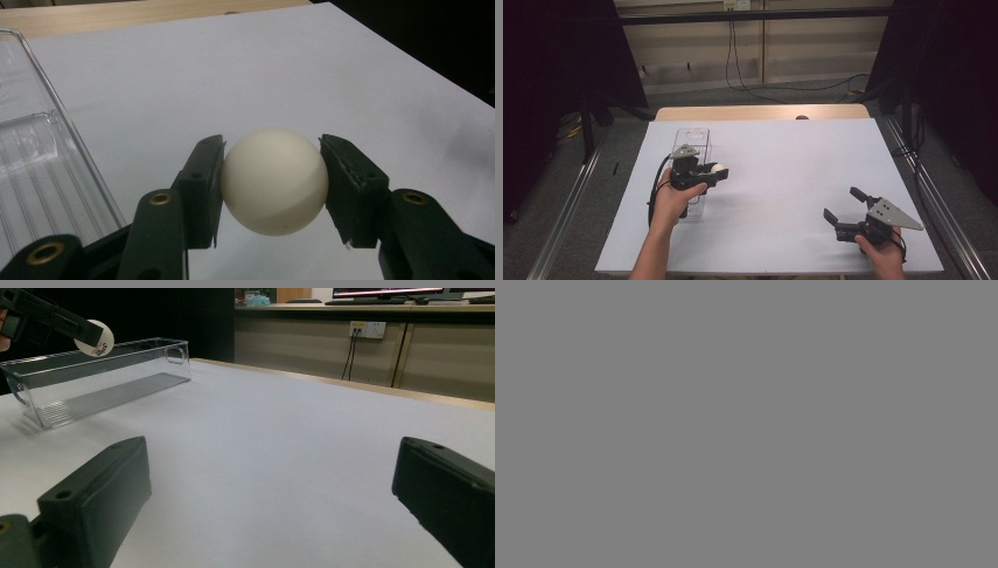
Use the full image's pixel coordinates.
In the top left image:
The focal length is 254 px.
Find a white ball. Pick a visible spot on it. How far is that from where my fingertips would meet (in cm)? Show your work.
Where the fingertips would meet: pixel (269, 156), depth: about 11.4 cm
White ball: pixel (274, 180), depth: about 6.9 cm
Forward = object depth - fingertip depth = 6.9 - 11.4 = -4.5 cm
Right of the fingertips: about -0.2 cm
Down from the fingertips: about 0.3 cm
Straight-line distance = sqrt(forward^2 + right^2 + down^2) = sqrt((-4.5)^2 + (-0.2)^2 + 0.3^2) = 4.5 cm
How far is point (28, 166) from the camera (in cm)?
18.2
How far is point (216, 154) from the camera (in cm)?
8.8
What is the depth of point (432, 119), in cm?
36.8
